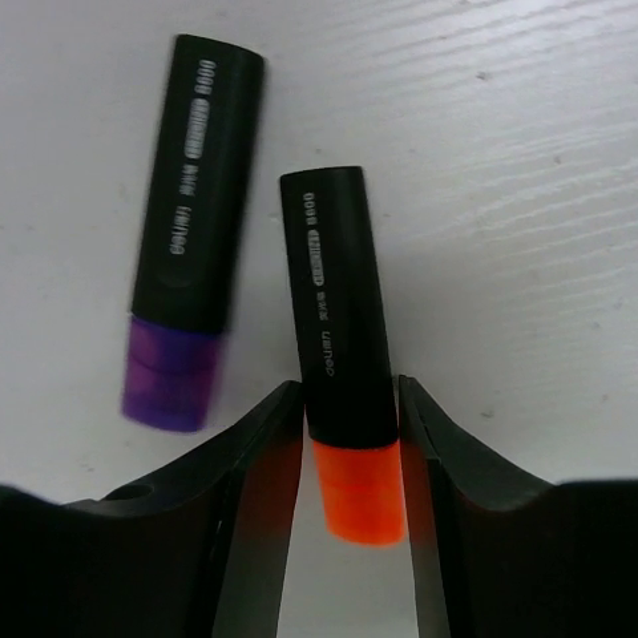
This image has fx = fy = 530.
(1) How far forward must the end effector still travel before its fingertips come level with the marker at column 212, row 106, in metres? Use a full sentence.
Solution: The marker at column 212, row 106 lies ahead of the gripper tips, along the gripper axis, by 0.042 metres.
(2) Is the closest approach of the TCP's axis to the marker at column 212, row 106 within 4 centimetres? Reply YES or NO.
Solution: NO
